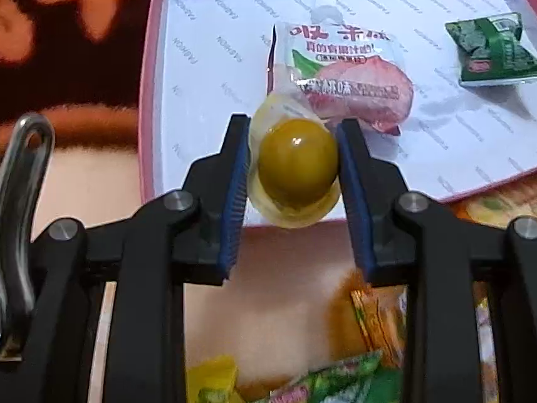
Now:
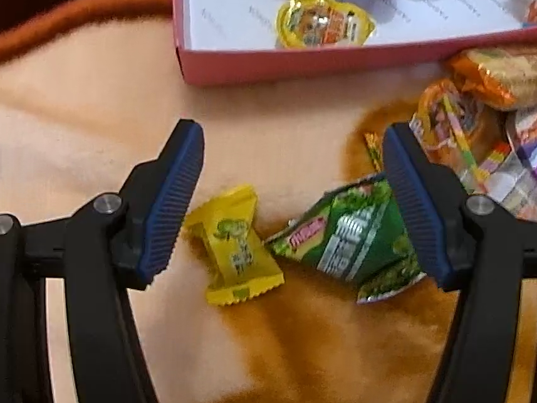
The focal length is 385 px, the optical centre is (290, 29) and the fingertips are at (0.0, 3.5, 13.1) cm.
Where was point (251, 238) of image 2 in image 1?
out of view
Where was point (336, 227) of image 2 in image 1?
out of view
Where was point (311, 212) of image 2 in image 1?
[292, 385]
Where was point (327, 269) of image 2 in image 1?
out of view
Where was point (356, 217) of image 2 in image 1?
[338, 399]
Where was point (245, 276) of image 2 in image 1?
out of view
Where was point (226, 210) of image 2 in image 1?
[207, 379]
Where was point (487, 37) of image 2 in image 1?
[492, 187]
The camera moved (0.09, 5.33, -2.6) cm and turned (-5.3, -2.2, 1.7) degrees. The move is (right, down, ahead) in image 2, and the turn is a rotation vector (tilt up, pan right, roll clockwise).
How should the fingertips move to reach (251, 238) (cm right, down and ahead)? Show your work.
Same point in image 1: out of view, so can't triangulate
Estimated depth: about 13.1 cm
Right of the camera: about -1.5 cm
Down from the camera: about 8.0 cm
Offset = (right, down, depth) - fingertips = (-1.5, 8.0, 13.1) - (0.0, 3.5, 13.1) = (-1.5, 4.5, 0.0) cm
Between the fingers? no
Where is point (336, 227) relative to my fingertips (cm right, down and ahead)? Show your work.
Same point in image 1: out of view, so can't triangulate
Estimated depth: about 12.3 cm
Right of the camera: about 1.6 cm
Down from the camera: about 7.0 cm
Offset = (right, down, depth) - fingertips = (1.6, 7.0, 12.3) - (0.0, 3.5, 13.1) = (1.6, 3.5, -0.8) cm
Between the fingers? no
